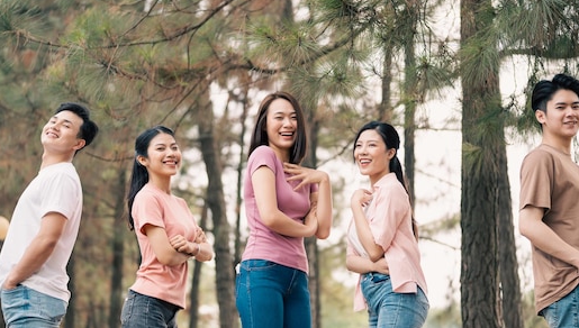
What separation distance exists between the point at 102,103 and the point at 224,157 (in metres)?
8.96

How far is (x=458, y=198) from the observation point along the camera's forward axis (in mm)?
14681

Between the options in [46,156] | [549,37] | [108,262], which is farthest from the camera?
[108,262]

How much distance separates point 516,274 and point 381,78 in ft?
16.2

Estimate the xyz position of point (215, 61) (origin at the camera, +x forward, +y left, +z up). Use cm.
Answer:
(923, 69, 96)

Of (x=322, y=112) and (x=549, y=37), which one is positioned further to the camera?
(x=322, y=112)

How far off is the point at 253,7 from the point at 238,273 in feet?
19.9

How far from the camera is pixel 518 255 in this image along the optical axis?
14241mm

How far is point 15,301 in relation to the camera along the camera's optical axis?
4249 mm

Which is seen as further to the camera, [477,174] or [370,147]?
[477,174]

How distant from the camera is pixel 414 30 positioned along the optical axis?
655 cm

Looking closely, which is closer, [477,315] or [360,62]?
[360,62]

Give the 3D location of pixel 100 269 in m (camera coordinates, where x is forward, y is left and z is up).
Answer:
(22.73, 4.33, -2.41)

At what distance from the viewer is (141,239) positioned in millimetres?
4730

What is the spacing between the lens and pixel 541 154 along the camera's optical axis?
4.25 metres

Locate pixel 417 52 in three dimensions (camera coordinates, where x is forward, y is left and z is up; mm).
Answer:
(6633, -858, 748)

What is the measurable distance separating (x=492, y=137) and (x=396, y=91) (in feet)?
2.56

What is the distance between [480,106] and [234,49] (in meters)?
2.85

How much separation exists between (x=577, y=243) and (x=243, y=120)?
1115 cm

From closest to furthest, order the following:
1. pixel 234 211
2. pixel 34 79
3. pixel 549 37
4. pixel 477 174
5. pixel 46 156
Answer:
pixel 46 156
pixel 549 37
pixel 477 174
pixel 34 79
pixel 234 211

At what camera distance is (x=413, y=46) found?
661cm

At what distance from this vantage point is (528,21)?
5807 millimetres

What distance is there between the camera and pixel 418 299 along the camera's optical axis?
4472mm
